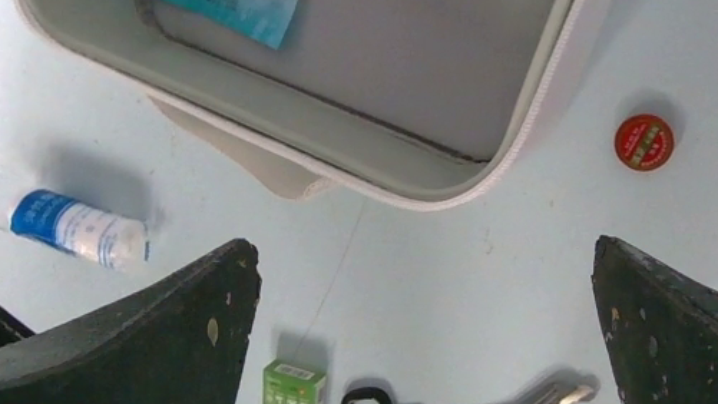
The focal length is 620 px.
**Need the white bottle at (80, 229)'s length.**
0.089 m.

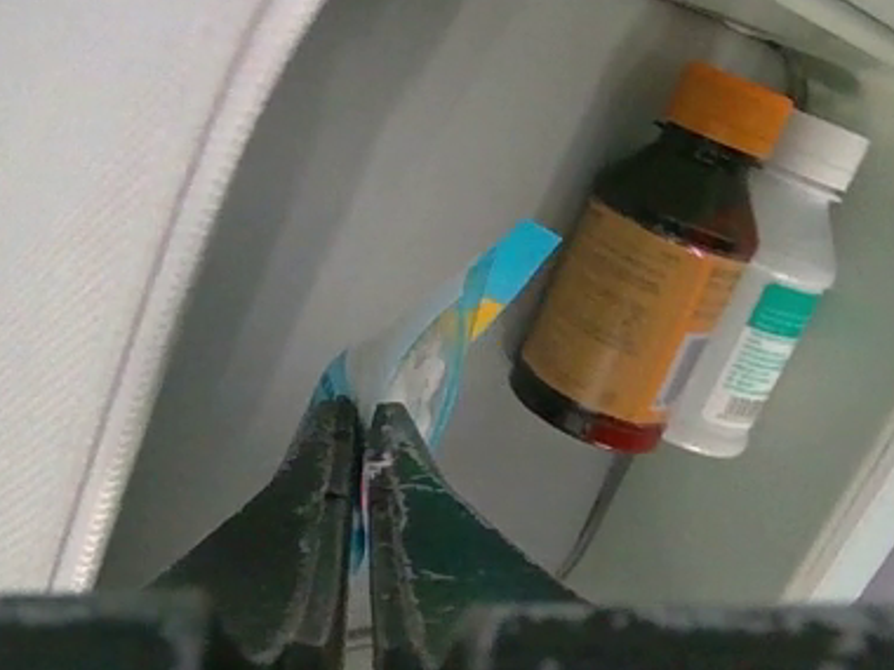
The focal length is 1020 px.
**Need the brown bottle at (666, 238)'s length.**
0.097 m.

